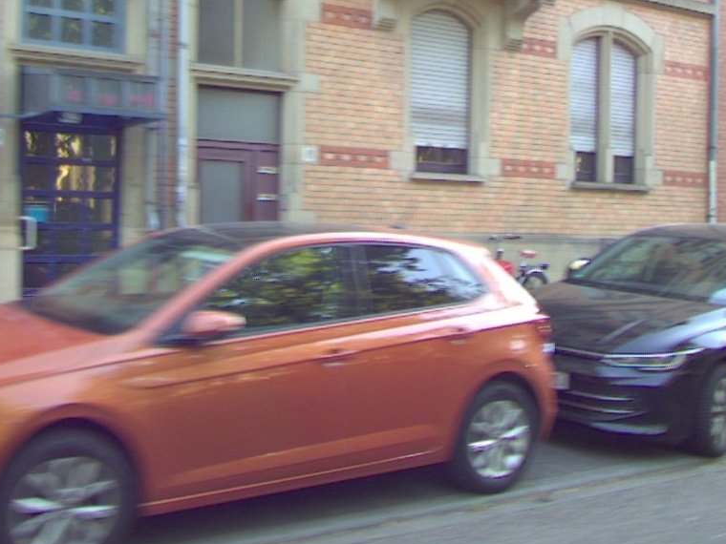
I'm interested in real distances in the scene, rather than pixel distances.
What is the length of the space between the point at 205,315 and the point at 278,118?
7.13m

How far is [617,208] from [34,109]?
9.03 meters

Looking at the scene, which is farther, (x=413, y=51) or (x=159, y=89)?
(x=413, y=51)

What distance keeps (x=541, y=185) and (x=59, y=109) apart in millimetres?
6962

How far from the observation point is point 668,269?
7.38 m

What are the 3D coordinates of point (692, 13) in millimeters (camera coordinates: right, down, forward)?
(5232, -3993, 15467)

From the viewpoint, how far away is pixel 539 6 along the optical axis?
13386 millimetres

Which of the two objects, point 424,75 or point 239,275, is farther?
point 424,75

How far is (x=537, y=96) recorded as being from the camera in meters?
13.5

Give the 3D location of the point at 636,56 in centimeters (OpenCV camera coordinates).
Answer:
(419, -321, 1488)

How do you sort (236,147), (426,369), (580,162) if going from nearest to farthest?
(426,369), (236,147), (580,162)

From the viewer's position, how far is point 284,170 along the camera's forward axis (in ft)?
36.4

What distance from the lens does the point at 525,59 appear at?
13.3 metres

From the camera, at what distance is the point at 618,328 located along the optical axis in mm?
6516

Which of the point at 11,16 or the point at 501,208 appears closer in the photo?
the point at 11,16

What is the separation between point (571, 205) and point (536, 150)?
3.46 ft

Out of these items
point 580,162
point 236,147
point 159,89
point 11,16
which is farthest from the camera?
point 580,162

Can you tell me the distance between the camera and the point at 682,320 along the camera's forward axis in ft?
21.4

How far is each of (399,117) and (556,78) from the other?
2936mm

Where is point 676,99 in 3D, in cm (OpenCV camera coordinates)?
(492, -265, 1534)

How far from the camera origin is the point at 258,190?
11.1 m

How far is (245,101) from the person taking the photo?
10.9 metres

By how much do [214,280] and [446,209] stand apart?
8.34 m
